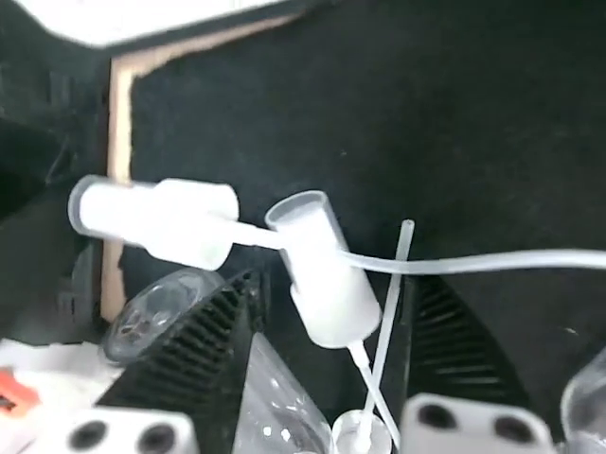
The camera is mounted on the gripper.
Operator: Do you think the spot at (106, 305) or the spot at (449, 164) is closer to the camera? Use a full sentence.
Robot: Of the spot at (449, 164) and the spot at (106, 305), the one nearer the lens is the spot at (449, 164).
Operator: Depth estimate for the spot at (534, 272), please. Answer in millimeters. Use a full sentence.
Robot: From where the picture was taken, the spot at (534, 272) is about 128 mm away.
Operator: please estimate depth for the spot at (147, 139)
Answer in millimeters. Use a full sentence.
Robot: The picture puts the spot at (147, 139) at a depth of 119 mm.
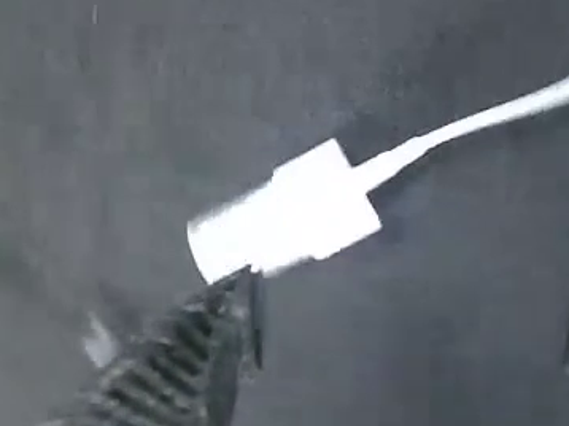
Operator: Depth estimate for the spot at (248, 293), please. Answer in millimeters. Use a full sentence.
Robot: From where the picture was taken, the spot at (248, 293) is about 122 mm away.
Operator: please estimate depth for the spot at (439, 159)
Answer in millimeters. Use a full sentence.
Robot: The picture puts the spot at (439, 159) at a depth of 178 mm.
